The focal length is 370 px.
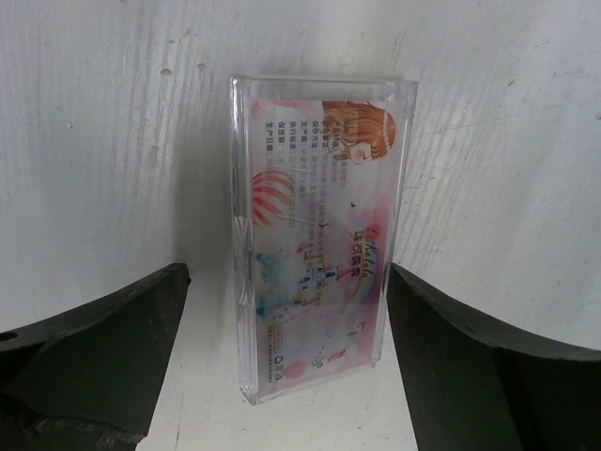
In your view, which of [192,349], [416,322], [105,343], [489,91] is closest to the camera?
[105,343]

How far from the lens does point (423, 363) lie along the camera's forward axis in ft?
0.341

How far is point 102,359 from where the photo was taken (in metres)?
0.087

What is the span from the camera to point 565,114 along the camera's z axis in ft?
0.443

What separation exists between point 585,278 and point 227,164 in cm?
16.3

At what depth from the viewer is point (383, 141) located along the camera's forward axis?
12.0cm

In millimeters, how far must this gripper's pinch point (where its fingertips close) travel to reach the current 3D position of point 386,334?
58

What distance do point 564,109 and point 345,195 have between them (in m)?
0.090

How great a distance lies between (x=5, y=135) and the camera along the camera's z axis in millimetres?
128

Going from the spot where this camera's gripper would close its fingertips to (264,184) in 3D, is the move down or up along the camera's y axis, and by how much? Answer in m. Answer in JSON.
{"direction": "up", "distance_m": 0.031}

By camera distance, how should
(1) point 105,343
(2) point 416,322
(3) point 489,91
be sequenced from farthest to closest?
(3) point 489,91 > (2) point 416,322 > (1) point 105,343

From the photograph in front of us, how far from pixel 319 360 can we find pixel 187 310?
60 mm

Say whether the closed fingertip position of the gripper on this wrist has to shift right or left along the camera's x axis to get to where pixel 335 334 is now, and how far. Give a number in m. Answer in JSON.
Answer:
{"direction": "right", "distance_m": 0.020}

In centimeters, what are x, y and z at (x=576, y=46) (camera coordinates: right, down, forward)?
(9.6, -6.4, 12.7)

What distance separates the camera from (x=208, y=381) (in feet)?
0.569

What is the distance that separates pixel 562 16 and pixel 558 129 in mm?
38

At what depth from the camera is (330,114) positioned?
0.363 feet

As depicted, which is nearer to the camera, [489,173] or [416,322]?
[416,322]

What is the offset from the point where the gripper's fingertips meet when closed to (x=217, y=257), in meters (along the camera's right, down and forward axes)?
(-0.028, -0.006, 0.000)

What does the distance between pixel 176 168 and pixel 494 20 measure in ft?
0.398

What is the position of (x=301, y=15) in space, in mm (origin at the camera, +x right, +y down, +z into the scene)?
(0, -70, 119)

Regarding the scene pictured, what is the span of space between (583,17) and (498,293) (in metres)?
0.108

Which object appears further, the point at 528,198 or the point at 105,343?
the point at 528,198

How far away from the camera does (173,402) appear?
0.177m

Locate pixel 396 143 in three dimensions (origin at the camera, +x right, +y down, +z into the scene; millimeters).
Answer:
(33, -30, 126)

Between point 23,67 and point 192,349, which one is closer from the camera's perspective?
point 23,67

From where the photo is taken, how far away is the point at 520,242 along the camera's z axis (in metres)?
0.154
